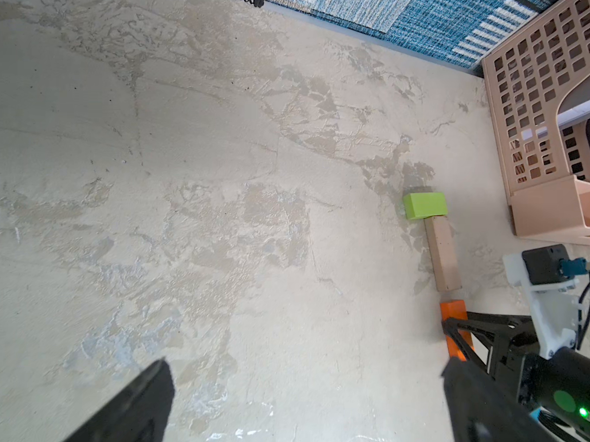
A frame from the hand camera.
The distance separating the short lime green block at (425,204) from the fingertips is 0.322 m.
